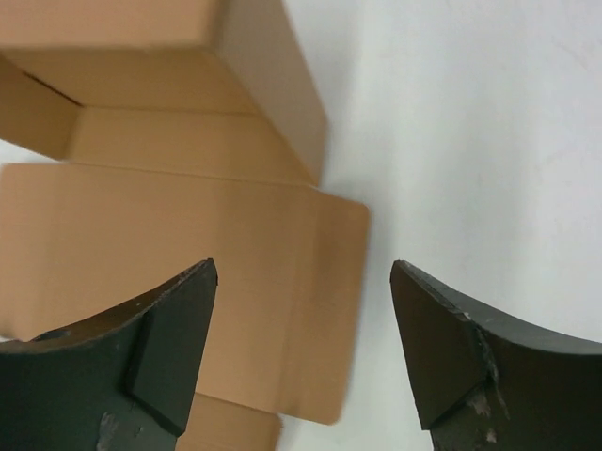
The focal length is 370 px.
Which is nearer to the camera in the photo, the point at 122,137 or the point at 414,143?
the point at 414,143

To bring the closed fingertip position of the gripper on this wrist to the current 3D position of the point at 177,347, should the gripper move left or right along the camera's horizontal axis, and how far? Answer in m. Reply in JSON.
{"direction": "left", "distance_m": 0.036}

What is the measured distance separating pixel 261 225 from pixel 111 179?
15.4 centimetres

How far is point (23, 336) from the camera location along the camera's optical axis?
33.9 centimetres

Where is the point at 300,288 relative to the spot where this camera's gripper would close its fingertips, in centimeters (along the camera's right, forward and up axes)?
(-0.2, 13.1, -2.9)

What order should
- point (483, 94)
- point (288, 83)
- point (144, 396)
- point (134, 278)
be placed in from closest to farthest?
point (144, 396) < point (288, 83) < point (483, 94) < point (134, 278)

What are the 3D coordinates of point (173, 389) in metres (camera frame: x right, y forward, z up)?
(-0.037, 0.104, -0.046)

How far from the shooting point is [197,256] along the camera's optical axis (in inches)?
12.05

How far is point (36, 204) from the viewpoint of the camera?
1.154ft

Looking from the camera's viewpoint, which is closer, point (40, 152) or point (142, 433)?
point (142, 433)

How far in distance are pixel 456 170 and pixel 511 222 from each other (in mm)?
52

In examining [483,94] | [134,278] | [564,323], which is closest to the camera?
[564,323]

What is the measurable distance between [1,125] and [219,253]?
207mm

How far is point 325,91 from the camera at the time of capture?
29.7cm

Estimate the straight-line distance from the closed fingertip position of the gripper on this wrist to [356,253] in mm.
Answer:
121

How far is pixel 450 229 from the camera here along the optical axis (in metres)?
0.27

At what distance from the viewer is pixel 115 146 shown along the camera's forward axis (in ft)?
1.10

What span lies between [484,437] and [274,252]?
0.735 feet

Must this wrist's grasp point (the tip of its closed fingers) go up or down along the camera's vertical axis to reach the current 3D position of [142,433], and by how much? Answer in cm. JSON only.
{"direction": "down", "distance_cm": 3.1}

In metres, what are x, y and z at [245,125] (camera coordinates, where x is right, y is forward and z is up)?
(-0.050, 0.307, 0.086)

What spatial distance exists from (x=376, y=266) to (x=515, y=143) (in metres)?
0.13

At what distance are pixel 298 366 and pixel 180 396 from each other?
0.17 meters

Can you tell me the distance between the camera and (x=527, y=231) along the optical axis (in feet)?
0.83

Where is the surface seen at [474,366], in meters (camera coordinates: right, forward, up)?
(0.036, 0.077, -0.029)

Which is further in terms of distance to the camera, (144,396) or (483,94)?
(483,94)

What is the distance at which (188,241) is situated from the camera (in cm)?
30.9

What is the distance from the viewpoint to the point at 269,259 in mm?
290
